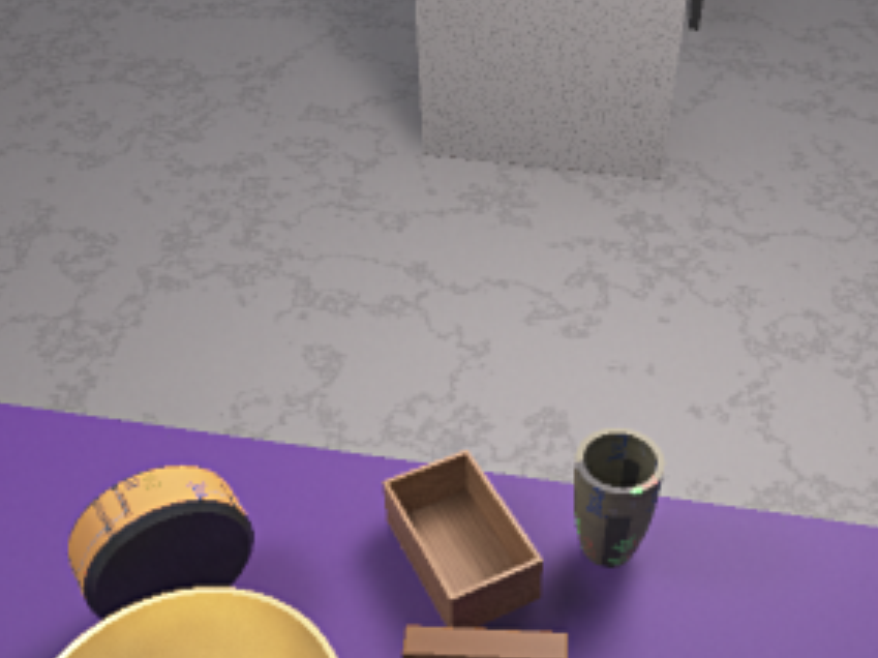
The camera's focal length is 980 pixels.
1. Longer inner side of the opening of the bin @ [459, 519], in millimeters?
83 millimeters
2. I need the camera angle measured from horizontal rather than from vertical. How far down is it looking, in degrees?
40 deg
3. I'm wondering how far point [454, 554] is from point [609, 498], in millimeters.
105 millimeters
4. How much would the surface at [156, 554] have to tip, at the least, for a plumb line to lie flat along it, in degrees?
0 deg
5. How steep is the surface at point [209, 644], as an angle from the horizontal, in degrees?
57 deg
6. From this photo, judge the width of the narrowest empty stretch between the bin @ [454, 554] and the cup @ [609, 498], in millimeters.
30 millimeters
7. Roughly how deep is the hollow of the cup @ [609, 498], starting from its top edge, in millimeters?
70 millimeters
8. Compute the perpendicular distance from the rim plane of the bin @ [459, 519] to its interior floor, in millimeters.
32 millimeters
